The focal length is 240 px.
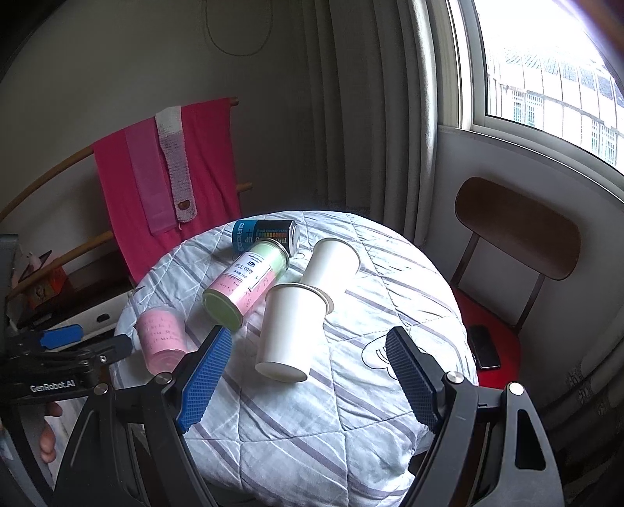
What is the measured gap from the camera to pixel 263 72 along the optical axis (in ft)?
3.582

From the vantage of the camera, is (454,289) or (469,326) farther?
(454,289)

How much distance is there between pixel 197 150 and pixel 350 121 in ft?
2.396

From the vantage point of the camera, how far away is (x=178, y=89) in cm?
93.3

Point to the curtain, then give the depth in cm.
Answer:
[374,109], 76.8 cm

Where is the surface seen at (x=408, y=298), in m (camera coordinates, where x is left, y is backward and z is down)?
(-0.142, -0.315, 0.043)

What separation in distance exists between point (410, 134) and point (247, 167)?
39.16 inches

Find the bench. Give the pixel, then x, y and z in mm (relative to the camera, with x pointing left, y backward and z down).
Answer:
[351,390], at (-44, -216, 123)

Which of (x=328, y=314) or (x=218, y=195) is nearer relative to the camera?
(x=328, y=314)

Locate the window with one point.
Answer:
(554, 74)

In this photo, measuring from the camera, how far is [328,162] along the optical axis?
1.187 meters

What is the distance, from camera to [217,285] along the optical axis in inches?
10.86

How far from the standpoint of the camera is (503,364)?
437mm

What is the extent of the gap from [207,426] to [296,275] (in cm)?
25.9

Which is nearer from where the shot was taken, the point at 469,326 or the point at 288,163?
the point at 469,326

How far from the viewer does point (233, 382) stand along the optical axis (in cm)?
23.3

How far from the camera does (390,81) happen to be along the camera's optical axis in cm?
62.6

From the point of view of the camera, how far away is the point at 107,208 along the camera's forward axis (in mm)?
831

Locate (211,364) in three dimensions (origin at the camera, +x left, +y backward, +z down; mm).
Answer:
(41, -92, 41)

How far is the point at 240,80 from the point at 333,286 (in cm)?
143.7
